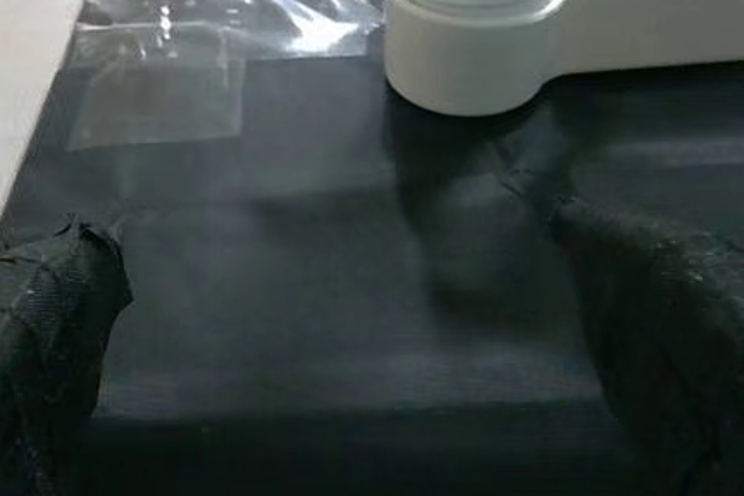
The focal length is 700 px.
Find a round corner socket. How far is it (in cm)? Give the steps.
Pixel: (452, 64)
Opposite edges: (387, 34), (552, 57)
Apparent size = √((552 - 387)² + (57 - 34)²) = 167 px
True size ≈ 5.1 cm
Distance = focal length · true size / apparent size = 700 · 5.1 / 167 = 21.4 cm
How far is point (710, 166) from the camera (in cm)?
19.7
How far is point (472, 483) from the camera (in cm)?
14.4
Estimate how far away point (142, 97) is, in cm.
24.1
